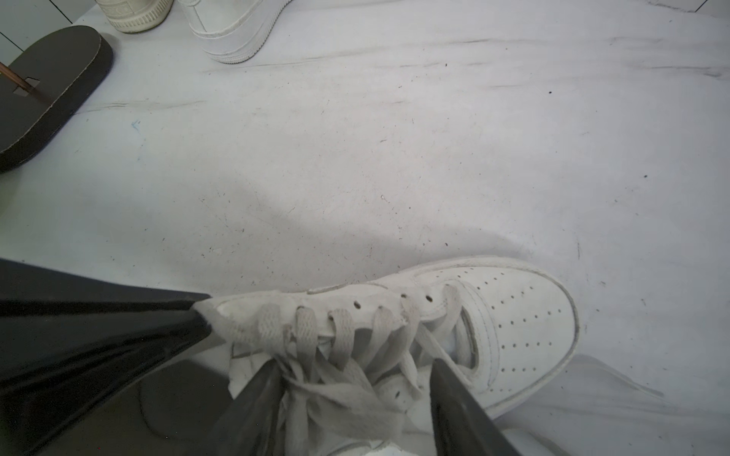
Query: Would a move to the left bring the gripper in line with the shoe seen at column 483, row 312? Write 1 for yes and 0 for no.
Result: 0
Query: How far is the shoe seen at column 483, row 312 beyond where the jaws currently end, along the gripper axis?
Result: 47 millimetres.
